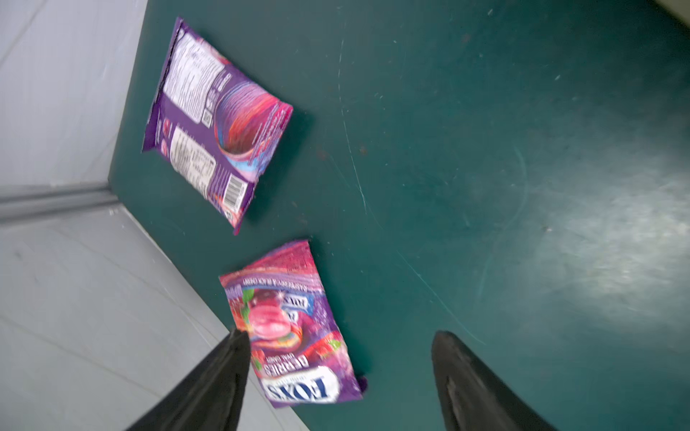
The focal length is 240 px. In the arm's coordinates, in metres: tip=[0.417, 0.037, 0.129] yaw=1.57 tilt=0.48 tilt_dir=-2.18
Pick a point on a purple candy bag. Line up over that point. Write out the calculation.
Purple candy bag: pixel (216, 124)
Going straight down, the gripper lands at: (397, 245)
Gap right in the image ≈ -0.163 m
Gap up in the image ≈ 0.096 m
Image right, in the arm's axes = (cos(yaw), sin(yaw)) = (cos(1.57), sin(1.57)) = (0.001, 1.000)
Image up, in the arm's axes = (-sin(yaw), cos(yaw)) = (-1.000, 0.001)
Move = gap right * image right + gap up * image up = -0.163 * (0.001, 1.000) + 0.096 * (-1.000, 0.001) = (-0.096, -0.163) m
New position = tip + move = (0.417, 0.037) + (-0.096, -0.163) = (0.321, -0.126) m
Length of the move = sqrt((-0.096)^2 + (-0.163)^2) = 0.189 m
Already lined up (within 0.02 m)? 0.189 >= 0.02, so no
